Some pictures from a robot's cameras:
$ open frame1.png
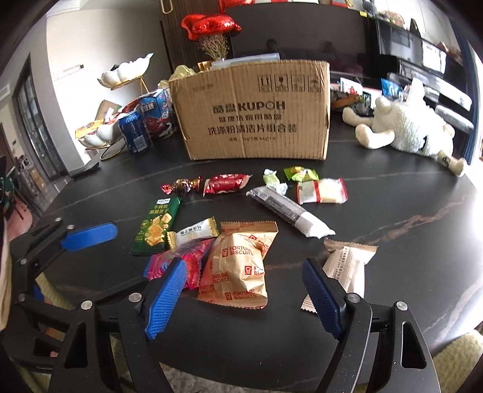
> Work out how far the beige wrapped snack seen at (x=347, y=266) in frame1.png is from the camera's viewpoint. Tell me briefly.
12.8 centimeters.
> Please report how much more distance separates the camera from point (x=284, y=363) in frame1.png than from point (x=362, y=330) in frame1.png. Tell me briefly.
About 5.5 centimeters further away.
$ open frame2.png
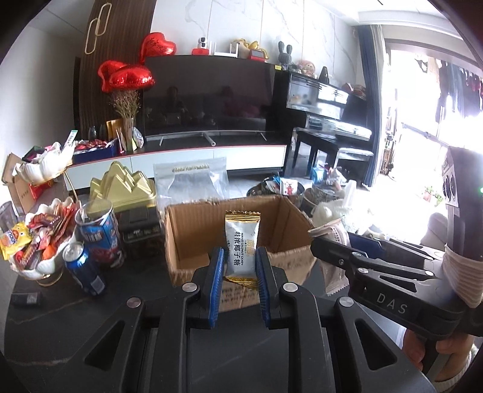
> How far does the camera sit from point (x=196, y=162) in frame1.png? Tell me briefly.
It's about 32.5 centimeters away.
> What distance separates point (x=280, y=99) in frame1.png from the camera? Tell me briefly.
Looks like 21.1 centimeters.
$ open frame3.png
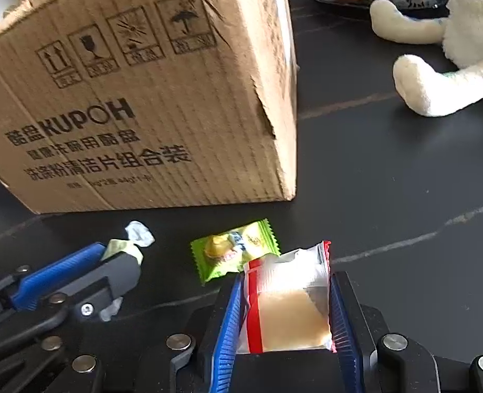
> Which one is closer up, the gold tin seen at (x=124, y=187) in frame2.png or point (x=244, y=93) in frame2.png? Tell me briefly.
The gold tin seen at (x=124, y=187) in frame2.png sits closer.
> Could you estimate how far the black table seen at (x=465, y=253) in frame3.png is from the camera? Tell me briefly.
14.3 centimeters, roughly.
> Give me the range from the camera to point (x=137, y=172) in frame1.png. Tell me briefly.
Maybe 34.6 centimeters.
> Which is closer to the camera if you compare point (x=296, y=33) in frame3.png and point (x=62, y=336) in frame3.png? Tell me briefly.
Point (x=62, y=336) in frame3.png is nearer the lens.
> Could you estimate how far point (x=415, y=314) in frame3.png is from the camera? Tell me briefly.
Its depth is about 13.4 centimeters.
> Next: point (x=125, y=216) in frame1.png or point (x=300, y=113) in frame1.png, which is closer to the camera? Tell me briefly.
Point (x=300, y=113) in frame1.png, it seems.
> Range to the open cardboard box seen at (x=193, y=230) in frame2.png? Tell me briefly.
Around 36.0 centimeters.
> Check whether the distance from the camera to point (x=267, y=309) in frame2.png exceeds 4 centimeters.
yes
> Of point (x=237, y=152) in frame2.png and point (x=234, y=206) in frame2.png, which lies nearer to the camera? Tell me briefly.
Point (x=234, y=206) in frame2.png, I think.
